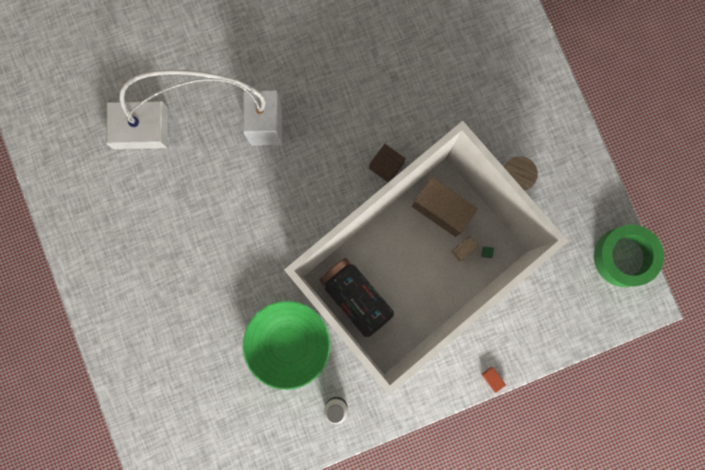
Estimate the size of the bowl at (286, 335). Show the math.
Real span ≈ 15.9 cm
Edges: (286, 301), (286, 389)
Span in the image = 389 - 301 = 88 px
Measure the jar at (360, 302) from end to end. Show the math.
Real span ≈ 13.8 cm
Edges: (331, 267), (381, 326)
Span in the image = √((381 - 331)² + (326 - 267)²) = 77 px
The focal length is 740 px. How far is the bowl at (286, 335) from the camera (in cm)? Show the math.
Distance from the camera = focal length · real span / span in the image = 740 · 15.9 / 88 = 133.7 cm
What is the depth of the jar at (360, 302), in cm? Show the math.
Distance from the camera = focal length · real span / span in the image = 740 · 13.8 / 77 = 132.6 cm
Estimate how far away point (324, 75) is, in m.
1.45
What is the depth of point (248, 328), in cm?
134.4
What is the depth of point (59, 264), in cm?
141.0
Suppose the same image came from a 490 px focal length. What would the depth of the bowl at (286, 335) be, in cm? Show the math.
Distance from the camera = focal length · real span / span in the image = 490 · 15.9 / 88 = 88.5 cm
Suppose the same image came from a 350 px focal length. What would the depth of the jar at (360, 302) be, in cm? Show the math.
Distance from the camera = focal length · real span / span in the image = 350 · 13.8 / 77 = 62.7 cm
